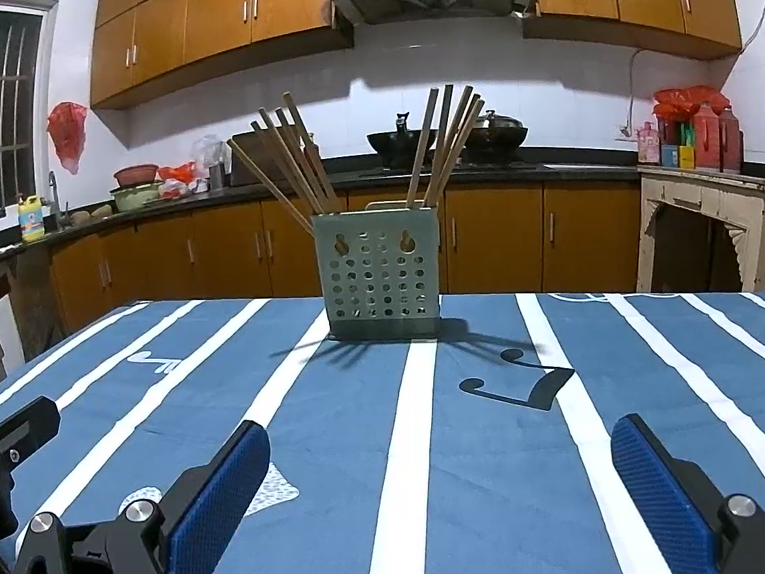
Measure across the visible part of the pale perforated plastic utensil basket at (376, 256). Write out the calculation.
Real span ≈ 13.0 cm
Edges: (320, 275), (438, 267)
Apparent span = sqrt((438 - 320)^2 + (275 - 267)^2) = 118 px
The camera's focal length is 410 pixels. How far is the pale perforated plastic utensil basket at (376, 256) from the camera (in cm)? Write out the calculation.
Depth = focal length * real span / apparent span = 410 * 13.0 / 118 = 45.2 cm
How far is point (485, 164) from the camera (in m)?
1.763
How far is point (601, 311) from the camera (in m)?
0.517
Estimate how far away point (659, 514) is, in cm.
7.7
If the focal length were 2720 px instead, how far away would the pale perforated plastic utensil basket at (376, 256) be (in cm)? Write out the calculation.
Depth = focal length * real span / apparent span = 2720 * 13.0 / 118 = 299.7 cm
